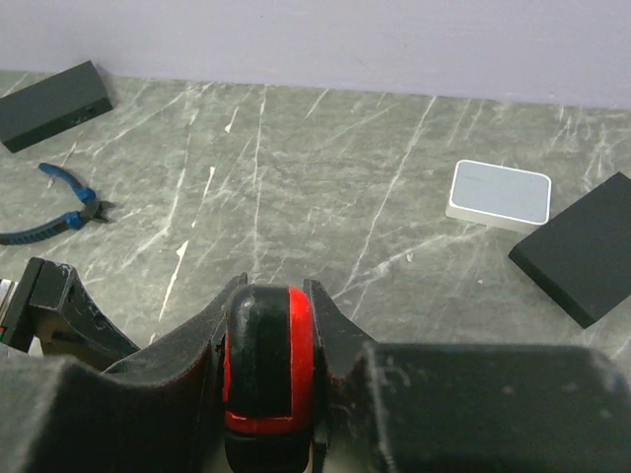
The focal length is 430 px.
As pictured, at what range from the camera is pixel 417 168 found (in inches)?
21.07

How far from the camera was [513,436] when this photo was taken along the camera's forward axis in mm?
31

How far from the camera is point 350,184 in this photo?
53.1cm

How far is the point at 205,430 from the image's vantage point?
79 millimetres

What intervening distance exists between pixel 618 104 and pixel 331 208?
0.39 metres

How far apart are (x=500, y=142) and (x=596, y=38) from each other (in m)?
0.15

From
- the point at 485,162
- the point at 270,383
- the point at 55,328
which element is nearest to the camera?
the point at 270,383

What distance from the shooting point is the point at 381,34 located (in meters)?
0.54

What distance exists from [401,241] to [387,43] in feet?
0.85

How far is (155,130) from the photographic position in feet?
1.97

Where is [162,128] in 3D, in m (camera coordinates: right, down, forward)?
(-0.220, -0.155, 0.602)

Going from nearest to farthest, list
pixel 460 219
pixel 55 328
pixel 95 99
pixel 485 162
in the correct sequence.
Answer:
pixel 55 328
pixel 460 219
pixel 485 162
pixel 95 99

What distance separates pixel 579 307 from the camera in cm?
41.6

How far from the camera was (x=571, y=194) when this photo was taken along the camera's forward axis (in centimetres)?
50.3

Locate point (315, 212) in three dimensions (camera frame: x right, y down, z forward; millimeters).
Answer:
(-1, -29, 515)

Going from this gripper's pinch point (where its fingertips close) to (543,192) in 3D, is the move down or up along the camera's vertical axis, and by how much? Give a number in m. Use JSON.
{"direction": "up", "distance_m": 0.066}

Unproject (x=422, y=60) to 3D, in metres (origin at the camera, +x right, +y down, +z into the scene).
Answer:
(0.138, -0.228, 0.558)

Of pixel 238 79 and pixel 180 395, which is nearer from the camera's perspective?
pixel 180 395

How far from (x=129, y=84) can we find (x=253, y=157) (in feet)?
0.87

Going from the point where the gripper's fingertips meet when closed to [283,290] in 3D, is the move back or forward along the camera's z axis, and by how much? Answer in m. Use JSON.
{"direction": "back", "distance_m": 0.053}

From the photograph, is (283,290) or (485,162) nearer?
(283,290)

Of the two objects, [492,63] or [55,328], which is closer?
[55,328]

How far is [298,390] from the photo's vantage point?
0.09 meters

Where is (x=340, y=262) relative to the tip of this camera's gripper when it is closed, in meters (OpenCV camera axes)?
(0.040, 0.011, 0.331)

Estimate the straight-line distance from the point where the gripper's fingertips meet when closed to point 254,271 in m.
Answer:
0.34

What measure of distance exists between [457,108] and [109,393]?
0.61 m

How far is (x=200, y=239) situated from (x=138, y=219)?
0.09m
